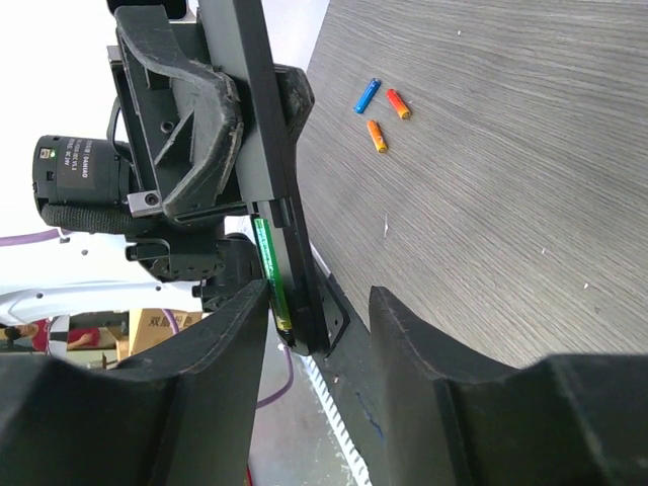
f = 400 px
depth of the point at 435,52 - 36.7 centimetres
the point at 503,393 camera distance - 4.4 centimetres
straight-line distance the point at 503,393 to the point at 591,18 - 30.0 centimetres
